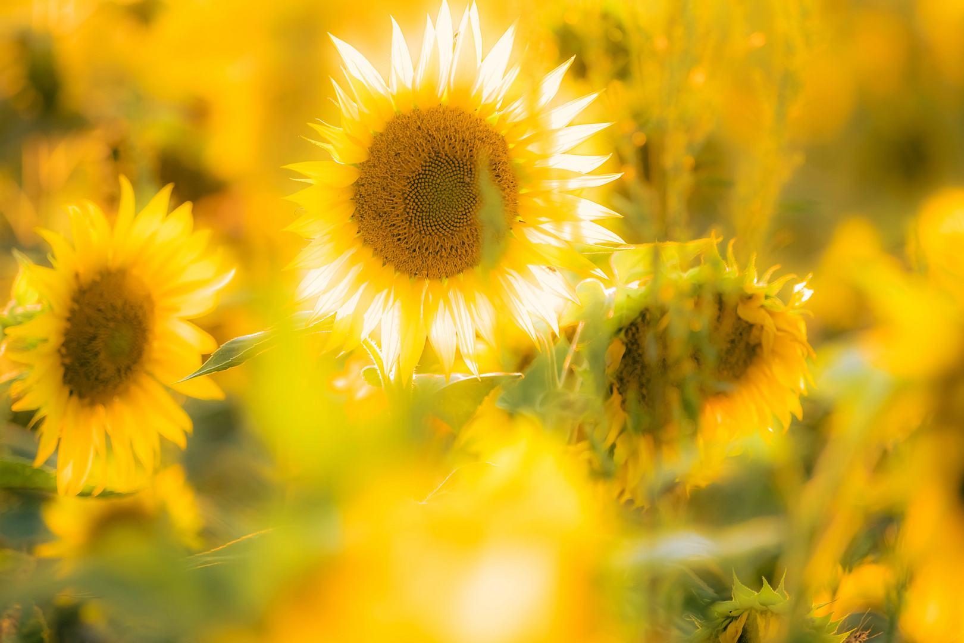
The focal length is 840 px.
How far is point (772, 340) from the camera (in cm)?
50.6
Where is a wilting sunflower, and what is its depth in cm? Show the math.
Location: (696, 362)
Opposite edges: (644, 501), (731, 253)
Size in the image = sqrt((731 - 644)^2 + (501 - 253)^2) = 263 px
Real size: about 15.3 cm
Depth = focal length * real size / size in the image = 840 * 15.3 / 263 = 48.9 cm
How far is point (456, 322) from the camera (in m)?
0.48
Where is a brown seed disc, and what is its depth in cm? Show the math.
Location: (432, 190)
Opposite edges: (396, 269), (466, 113)
Size in the image = sqrt((466 - 396)^2 + (269 - 113)^2) = 171 px
Real size: about 9.7 cm
Depth = focal length * real size / size in the image = 840 * 9.7 / 171 = 47.6 cm
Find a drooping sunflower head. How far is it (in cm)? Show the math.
Location: (116, 339)
Opposite edges: (76, 493), (169, 186)
Size in the image = sqrt((169 - 76)^2 + (493 - 186)^2) = 321 px
Real size: about 20.5 cm
Depth = focal length * real size / size in the image = 840 * 20.5 / 321 = 53.6 cm
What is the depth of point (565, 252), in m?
0.46
